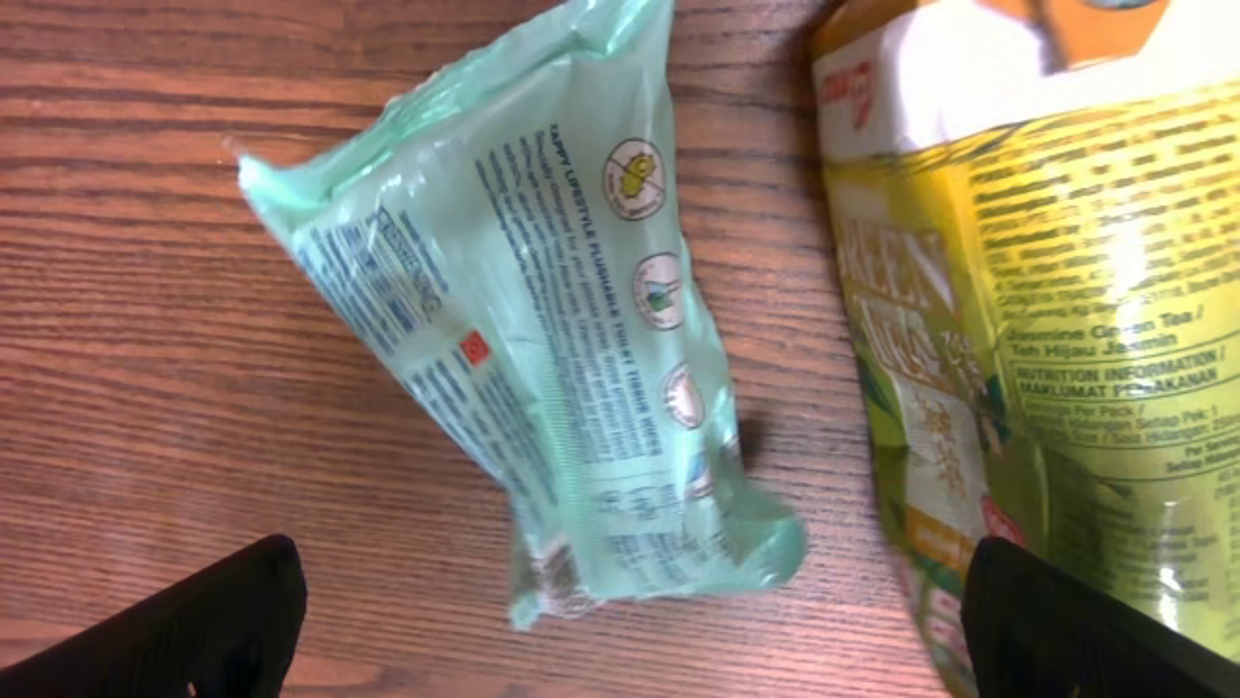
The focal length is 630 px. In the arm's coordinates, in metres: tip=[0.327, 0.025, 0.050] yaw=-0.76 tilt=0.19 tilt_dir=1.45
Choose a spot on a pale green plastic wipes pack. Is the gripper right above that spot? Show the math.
Pale green plastic wipes pack: at (475, 229)
Going straight down, the gripper lands at: (632, 494)
Offset right in the picture: about -0.028 m
Offset up in the picture: about 0.048 m
Picture right, in the arm's axes = (cos(yaw), sin(yaw)) = (cos(-0.76), sin(-0.76)) = (0.725, -0.689)
Picture up, in the arm's axes = (-sin(yaw), cos(yaw)) = (0.689, 0.725)
Move = offset right * picture right + offset up * picture up = -0.028 * (0.725, -0.689) + 0.048 * (0.689, 0.725) = (0.013, 0.054) m
Target = tip + move = (0.327, 0.025) + (0.013, 0.054) = (0.340, 0.079) m
Distance to move = sqrt(0.013^2 + 0.054^2) = 0.056 m
Lined up (within 0.02 m)? 0.056 >= 0.02, so no
